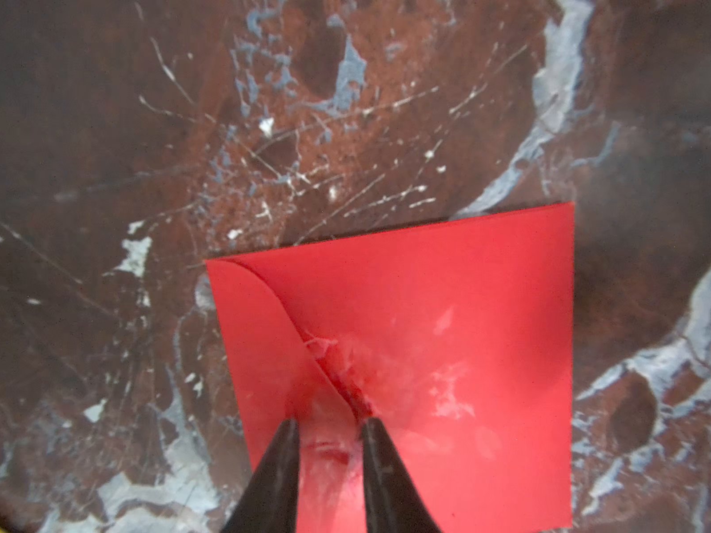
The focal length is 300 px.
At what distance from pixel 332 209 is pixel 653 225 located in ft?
0.34

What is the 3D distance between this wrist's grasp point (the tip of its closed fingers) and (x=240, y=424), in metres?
0.03

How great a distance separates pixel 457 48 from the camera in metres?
0.09

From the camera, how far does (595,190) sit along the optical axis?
3.88 inches

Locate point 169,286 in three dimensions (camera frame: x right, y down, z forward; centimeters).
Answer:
(-5.6, 0.6, 8.5)

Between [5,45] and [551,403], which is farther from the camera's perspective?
[551,403]

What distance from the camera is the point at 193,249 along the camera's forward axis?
8.5 cm

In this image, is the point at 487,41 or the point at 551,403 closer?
the point at 487,41

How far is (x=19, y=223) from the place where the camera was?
77mm

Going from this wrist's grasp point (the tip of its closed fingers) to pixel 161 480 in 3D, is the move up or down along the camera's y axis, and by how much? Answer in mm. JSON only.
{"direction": "down", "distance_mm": 17}

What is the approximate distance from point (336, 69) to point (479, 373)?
0.319 feet

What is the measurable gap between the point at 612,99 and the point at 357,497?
141 mm

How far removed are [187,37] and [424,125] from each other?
6.8 cm

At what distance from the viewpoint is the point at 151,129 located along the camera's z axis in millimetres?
78

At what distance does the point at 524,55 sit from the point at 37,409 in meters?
0.18

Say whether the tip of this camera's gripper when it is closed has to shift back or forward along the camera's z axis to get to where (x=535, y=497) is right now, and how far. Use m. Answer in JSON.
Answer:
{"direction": "forward", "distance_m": 0.019}

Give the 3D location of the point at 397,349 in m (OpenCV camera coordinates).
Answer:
(0.013, 0.025, 0.096)

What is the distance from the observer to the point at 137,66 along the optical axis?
75mm

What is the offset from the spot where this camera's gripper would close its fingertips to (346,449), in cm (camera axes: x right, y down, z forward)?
(0.5, 0.6, 0.4)

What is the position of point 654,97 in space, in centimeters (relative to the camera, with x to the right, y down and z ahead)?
(8.8, -4.7, 9.6)

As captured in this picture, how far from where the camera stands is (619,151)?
0.320ft

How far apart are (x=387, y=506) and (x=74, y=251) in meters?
0.10

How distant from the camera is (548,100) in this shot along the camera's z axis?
0.301 feet

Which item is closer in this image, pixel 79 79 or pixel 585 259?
pixel 79 79

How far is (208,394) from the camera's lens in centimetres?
9.2
